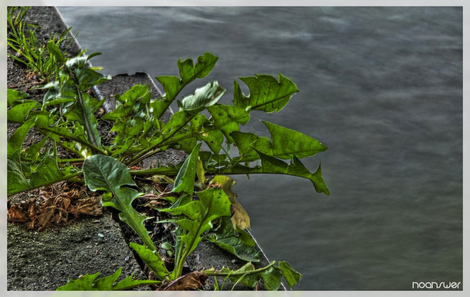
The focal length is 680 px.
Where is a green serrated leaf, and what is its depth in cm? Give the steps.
Location: (280, 169)
Opposite edges: (215, 170), (322, 177)
Size in pixels = √((322 - 215)² + (177 - 170)²) = 107 px
Real size ≈ 11.7 cm
Distance = focal length · real size / size in pixels = 680 · 11.7 / 107 = 74.4 cm
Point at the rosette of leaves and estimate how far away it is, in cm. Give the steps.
Location: (160, 136)
Opposite edges: (7, 118), (319, 167)
Size in pixels = √((319 - 7)² + (167 - 118)²) = 316 px
Real size ≈ 35.1 cm
Distance = focal length · real size / size in pixels = 680 · 35.1 / 316 = 75.5 cm
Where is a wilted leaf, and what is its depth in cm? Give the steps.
Location: (235, 206)
Opposite edges: (219, 175), (250, 229)
Size in pixels = √((250 - 219)² + (229 - 175)²) = 62 px
Real size ≈ 6.9 cm
Distance = focal length · real size / size in pixels = 680 · 6.9 / 62 = 75.7 cm
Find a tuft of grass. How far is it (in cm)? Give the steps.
Location: (34, 47)
Opposite edges: (7, 13), (56, 76)
Size in pixels = √((56 - 7)² + (76 - 13)²) = 80 px
Real size ≈ 12.9 cm
Distance = focal length · real size / size in pixels = 680 · 12.9 / 80 = 109.7 cm
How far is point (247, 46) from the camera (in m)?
1.54
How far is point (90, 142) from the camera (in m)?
0.85
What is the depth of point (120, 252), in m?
0.72
